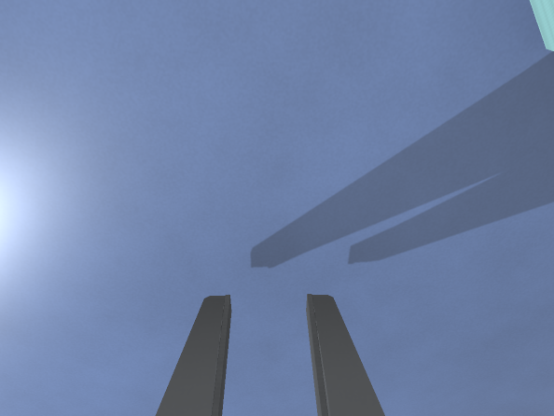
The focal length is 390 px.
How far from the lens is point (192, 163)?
0.324ft

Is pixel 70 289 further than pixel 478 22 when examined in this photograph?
Yes

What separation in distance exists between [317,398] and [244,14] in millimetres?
85

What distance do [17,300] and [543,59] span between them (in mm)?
158

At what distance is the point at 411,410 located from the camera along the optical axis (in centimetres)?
16.9

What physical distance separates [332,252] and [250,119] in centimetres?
4.8

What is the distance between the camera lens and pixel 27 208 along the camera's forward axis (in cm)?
10.3

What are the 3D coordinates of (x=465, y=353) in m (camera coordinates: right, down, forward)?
(0.071, 0.054, 0.148)

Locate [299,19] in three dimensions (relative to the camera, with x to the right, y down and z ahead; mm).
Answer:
(5, -40, 82)

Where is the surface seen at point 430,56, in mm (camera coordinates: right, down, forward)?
(34, -34, 88)

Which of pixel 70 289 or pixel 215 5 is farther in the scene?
pixel 70 289

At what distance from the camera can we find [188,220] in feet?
0.355

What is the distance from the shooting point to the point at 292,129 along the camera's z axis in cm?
9.5

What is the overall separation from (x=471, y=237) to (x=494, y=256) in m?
0.012

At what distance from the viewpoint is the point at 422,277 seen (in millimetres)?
125

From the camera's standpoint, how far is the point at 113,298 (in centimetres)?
12.3

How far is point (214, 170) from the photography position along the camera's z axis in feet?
0.328

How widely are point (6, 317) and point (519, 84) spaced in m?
0.161

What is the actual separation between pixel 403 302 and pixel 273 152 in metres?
0.071

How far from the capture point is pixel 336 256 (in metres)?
0.118
